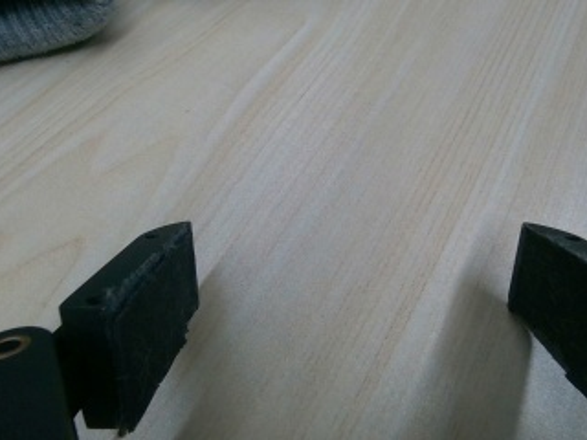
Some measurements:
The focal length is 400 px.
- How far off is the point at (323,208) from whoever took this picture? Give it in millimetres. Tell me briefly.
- I'd estimate 117 millimeters.
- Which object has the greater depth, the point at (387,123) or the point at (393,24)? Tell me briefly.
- The point at (393,24) is the farther one.
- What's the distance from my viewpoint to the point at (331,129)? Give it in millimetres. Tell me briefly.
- Its depth is about 130 millimeters.
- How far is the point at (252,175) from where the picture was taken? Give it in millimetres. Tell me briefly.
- I'd say 123 millimeters.
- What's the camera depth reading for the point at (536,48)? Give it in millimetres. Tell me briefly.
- 144 millimeters, roughly.
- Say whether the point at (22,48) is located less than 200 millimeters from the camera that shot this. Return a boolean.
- true
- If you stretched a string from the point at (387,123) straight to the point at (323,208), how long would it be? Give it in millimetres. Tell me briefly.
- Somewhere around 39 millimeters.
